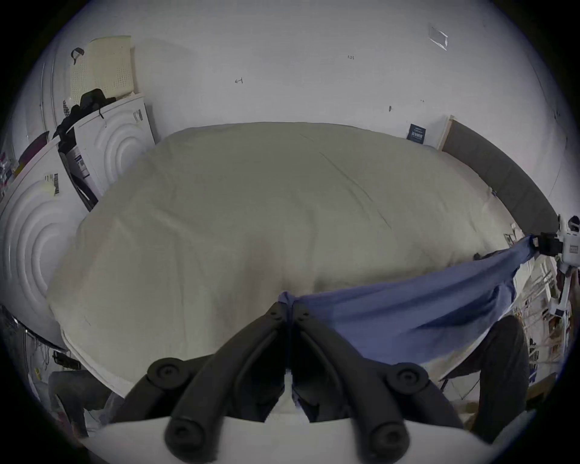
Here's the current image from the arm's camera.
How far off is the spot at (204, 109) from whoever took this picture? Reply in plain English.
The spot at (204, 109) appears at a camera distance of 808 millimetres.
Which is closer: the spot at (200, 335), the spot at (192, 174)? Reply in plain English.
Of the spot at (200, 335) and the spot at (192, 174), nearest the camera position is the spot at (200, 335).
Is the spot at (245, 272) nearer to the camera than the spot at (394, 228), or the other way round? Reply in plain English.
From the camera's viewpoint, the closer of the spot at (394, 228) and the spot at (245, 272) is the spot at (245, 272).
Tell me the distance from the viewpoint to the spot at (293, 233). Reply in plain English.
The distance between the lens and the spot at (293, 233) is 289 millimetres.
